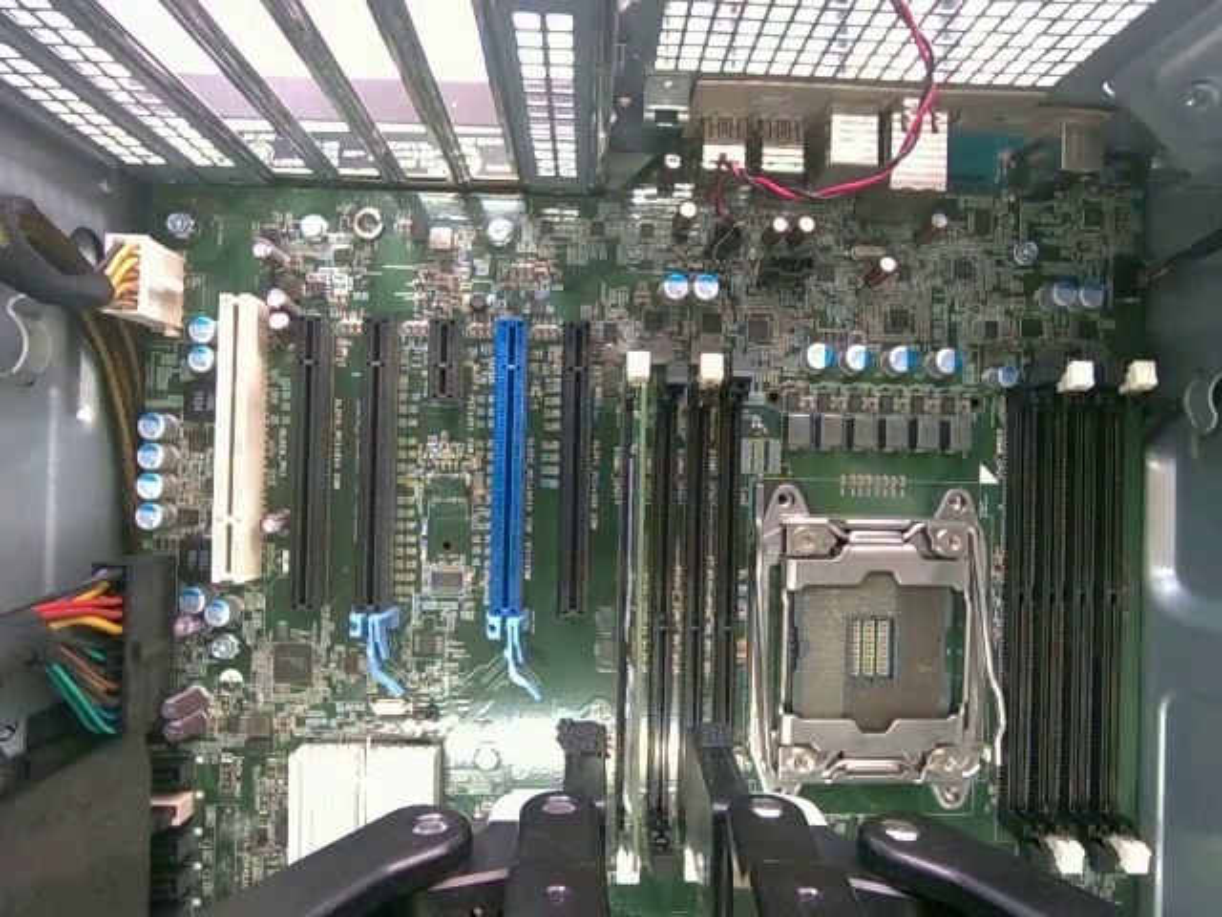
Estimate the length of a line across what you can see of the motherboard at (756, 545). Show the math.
True span ≈ 30.8 cm
Edges: (171, 553), (1135, 541)
Span in the image = sqrt((1135 - 171)^2 + (553 - 541)^2) = 964 px
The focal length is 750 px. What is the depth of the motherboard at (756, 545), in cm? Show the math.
Distance = focal length * true span / span in the image = 750 * 30.8 / 964 = 24.0 cm
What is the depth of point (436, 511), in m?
0.236
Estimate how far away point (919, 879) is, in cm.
9.2
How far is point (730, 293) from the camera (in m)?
0.241
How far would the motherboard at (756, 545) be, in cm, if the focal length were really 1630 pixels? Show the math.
Distance = focal length * true span / span in the image = 1630 * 30.8 / 964 = 52.1 cm
